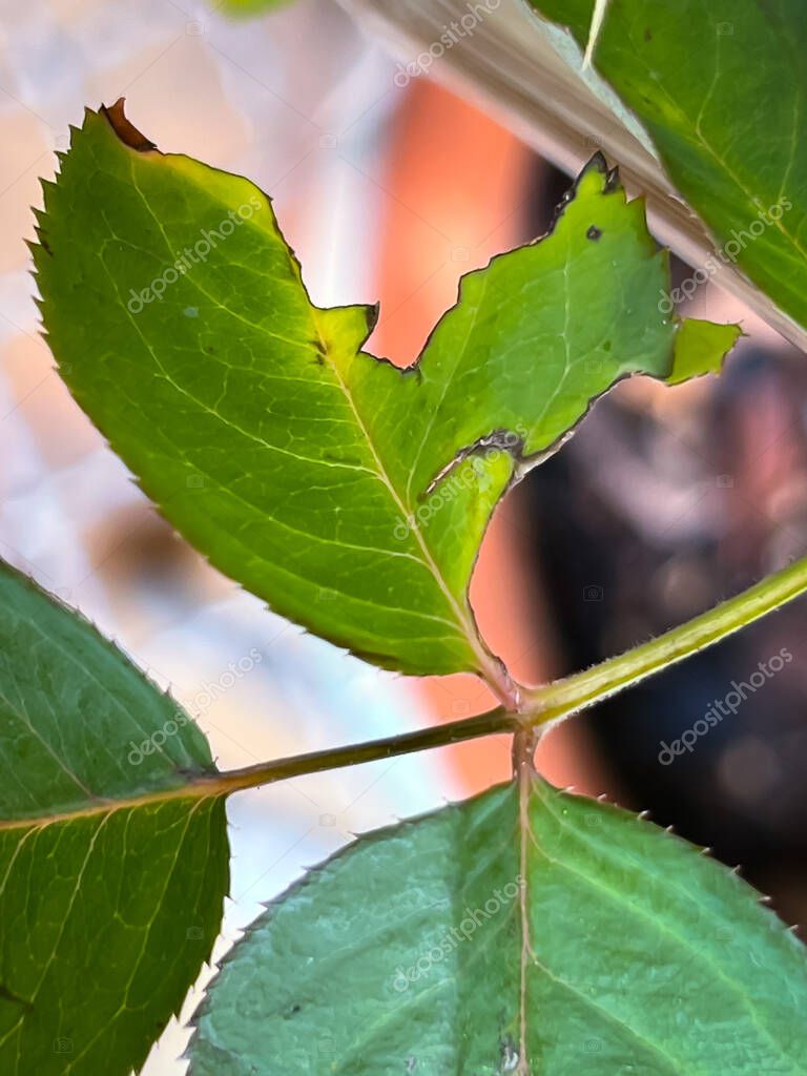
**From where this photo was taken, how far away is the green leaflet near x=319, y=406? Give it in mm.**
Roughly 92 mm.

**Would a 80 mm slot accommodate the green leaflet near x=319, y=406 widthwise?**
Yes.

